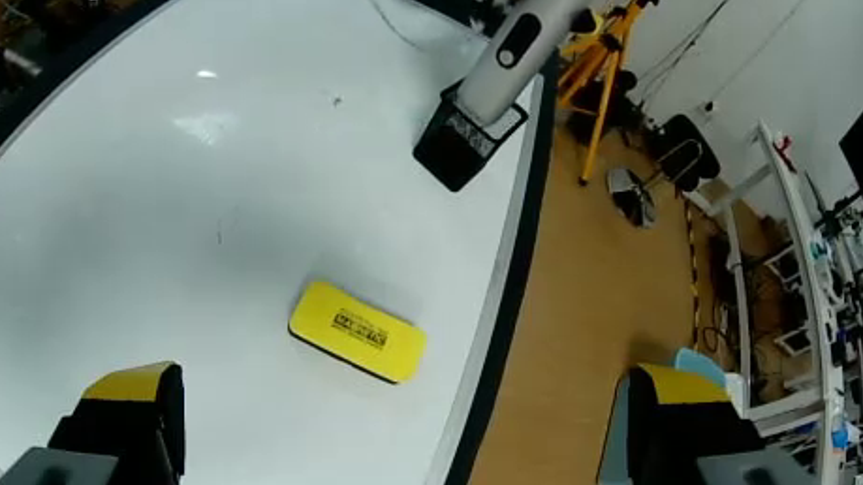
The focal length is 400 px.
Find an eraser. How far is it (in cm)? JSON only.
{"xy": [356, 329], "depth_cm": 30.7}
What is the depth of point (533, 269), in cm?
143.5
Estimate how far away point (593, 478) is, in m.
1.04
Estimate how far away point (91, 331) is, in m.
0.24
